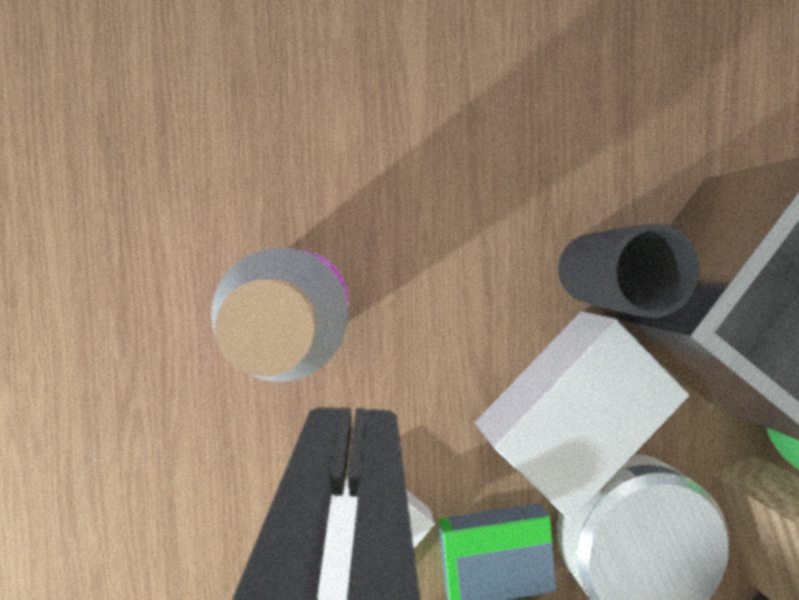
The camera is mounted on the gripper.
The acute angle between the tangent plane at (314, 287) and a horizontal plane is 62 deg.
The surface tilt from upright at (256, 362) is 90 deg.
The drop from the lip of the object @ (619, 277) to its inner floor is 5.5 centimetres.
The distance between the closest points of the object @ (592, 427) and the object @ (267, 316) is 9.5 centimetres.
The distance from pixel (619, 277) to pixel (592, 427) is 8.8 centimetres.
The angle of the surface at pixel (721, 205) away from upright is 0 deg.
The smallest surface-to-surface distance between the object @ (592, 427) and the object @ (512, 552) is 1.0 centimetres.
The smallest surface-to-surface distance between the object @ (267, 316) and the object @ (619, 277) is 11.9 centimetres.
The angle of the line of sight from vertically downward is 8 deg.
